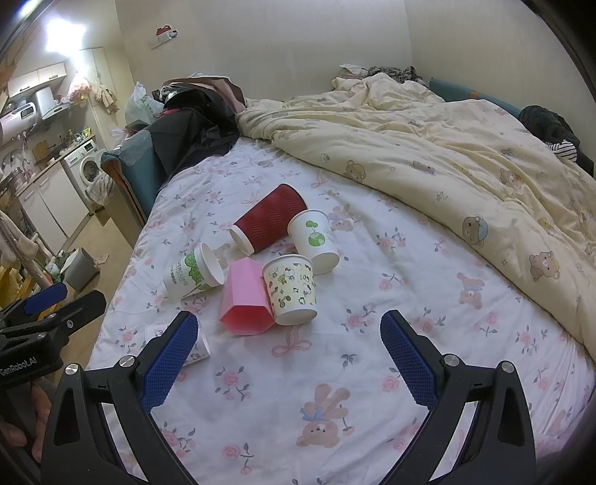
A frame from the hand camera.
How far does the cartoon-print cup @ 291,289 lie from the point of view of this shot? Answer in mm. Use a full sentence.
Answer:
The depth of the cartoon-print cup @ 291,289 is 266 millimeters.
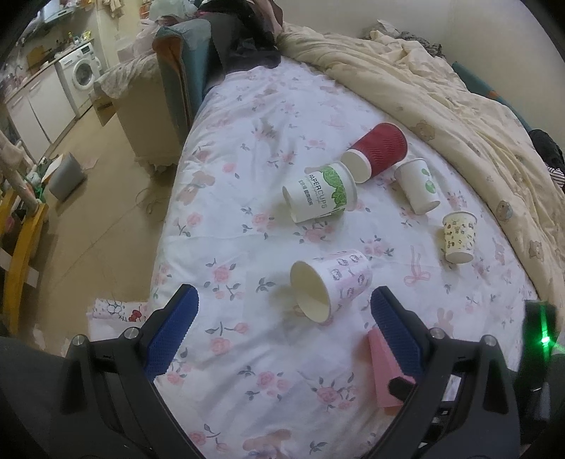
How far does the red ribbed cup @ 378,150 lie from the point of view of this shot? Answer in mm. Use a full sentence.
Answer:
The depth of the red ribbed cup @ 378,150 is 327 millimeters.
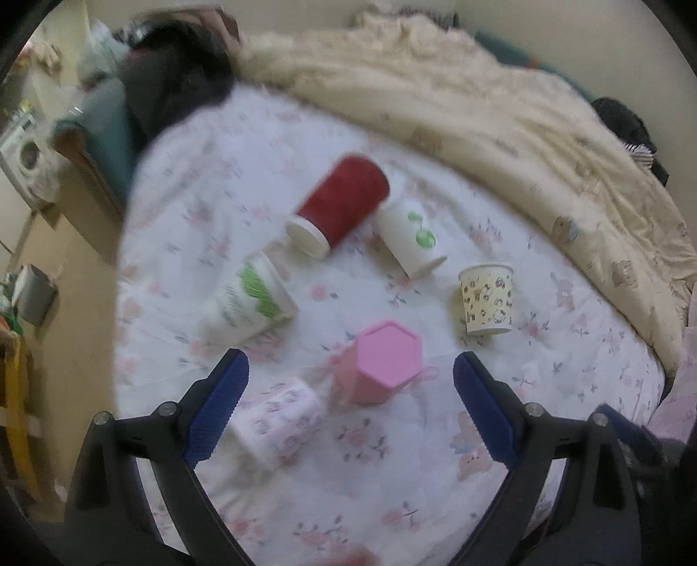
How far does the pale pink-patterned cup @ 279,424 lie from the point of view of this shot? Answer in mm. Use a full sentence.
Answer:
The depth of the pale pink-patterned cup @ 279,424 is 180 millimeters.
